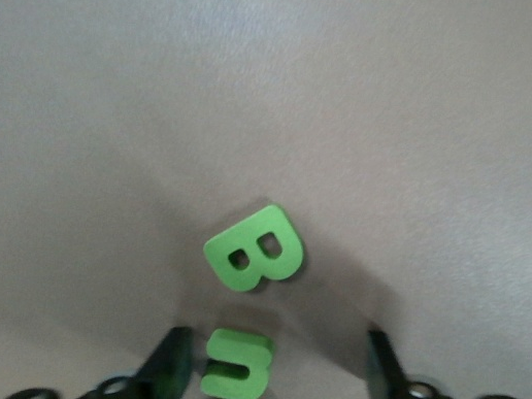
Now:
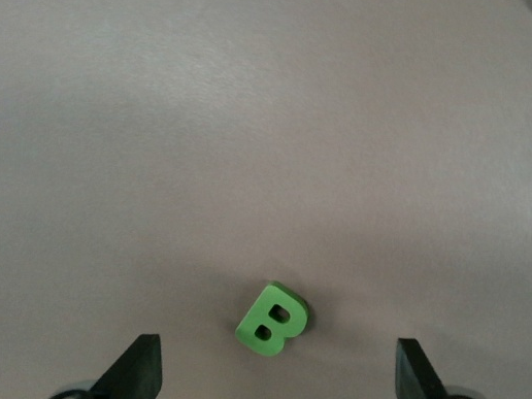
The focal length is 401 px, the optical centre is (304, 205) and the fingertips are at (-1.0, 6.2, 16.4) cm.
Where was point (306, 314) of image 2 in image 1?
[301, 260]
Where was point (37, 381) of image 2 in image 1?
out of view
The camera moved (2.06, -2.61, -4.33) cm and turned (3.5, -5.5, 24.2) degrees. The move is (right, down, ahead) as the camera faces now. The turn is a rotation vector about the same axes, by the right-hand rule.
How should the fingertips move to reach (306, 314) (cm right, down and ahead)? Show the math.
Same point in image 1: (301, 260)
Lens distortion: small
With the camera's turn undone = (301, 260) rotated by (-3.5, 5.5, -24.2) degrees = (367, 273)
Parallax in x = 367 - 306 = 61 px
Pixels from centre = 367 - 304 = 63 px
Depth = (focal length * move right - pixels from centre * move ahead) / parallax = (401 * 2.06 - 63 * (-4.33)) / 61 = (826.06 - (-272.79)) / 61 = 1098.85 / 61 = 18.0 cm
Right of the camera = (x - centre x) * depth / focal length = (306 - 304) * 18.0 / 401 = 0.1 cm
Down from the camera = (y - centre y) * depth / focal length = (314 - 205) * 18.0 / 401 = 4.9 cm
Offset = (right, down, depth) - fingertips = (0.1, 4.9, 18.0) - (-1.0, 6.2, 16.4) = (1.1, -1.3, 1.6) cm
Between the fingers? no
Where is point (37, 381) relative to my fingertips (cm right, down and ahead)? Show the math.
Same point in image 1: out of view, so can't triangulate
Depth: about 20.1 cm
Right of the camera: about -13.5 cm
Down from the camera: about 9.0 cm
Offset = (right, down, depth) - fingertips = (-13.5, 9.0, 20.1) - (-1.0, 6.2, 16.4) = (-12.5, 2.8, 3.7) cm
Between the fingers? no
